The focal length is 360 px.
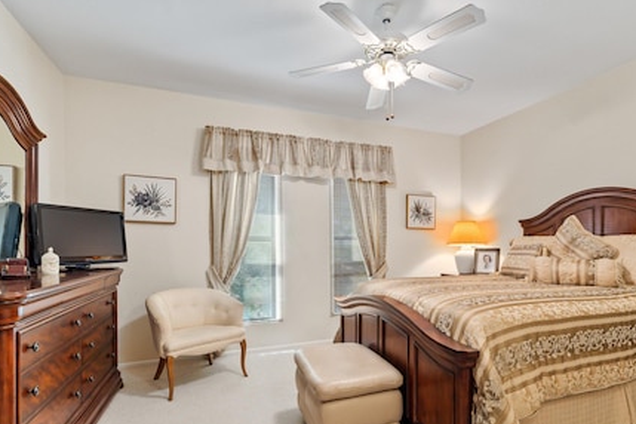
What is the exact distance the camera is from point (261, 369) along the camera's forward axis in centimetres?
352

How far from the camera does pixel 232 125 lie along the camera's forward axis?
426 cm

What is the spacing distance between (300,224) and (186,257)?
1.29m

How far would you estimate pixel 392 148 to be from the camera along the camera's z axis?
4770 mm

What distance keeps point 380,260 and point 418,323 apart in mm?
2667

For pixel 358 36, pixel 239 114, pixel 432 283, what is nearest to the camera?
pixel 358 36

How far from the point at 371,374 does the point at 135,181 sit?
10.3 feet

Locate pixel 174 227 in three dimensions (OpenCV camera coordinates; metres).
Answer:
(-1.47, 0.19, 4.01)

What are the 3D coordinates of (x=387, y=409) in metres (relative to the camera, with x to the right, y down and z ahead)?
(0.41, 1.13, 1.92)

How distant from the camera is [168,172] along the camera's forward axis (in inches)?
159

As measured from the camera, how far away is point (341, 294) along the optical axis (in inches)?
177

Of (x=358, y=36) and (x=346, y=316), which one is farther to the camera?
(x=346, y=316)

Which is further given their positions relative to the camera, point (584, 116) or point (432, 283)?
point (584, 116)

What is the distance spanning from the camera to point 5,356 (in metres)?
1.59

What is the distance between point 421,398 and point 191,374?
2.40 metres

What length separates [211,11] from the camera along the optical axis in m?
2.71

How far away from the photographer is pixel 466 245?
4654mm

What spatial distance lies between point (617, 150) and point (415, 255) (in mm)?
2510

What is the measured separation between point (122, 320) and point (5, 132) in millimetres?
1951

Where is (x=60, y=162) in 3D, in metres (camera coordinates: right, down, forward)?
(-2.34, -0.43, 3.70)

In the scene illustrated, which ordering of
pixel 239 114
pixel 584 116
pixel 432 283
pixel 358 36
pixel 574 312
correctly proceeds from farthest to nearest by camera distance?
pixel 239 114
pixel 584 116
pixel 432 283
pixel 358 36
pixel 574 312

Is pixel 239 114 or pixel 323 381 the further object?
pixel 239 114

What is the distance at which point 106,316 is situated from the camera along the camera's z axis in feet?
9.67
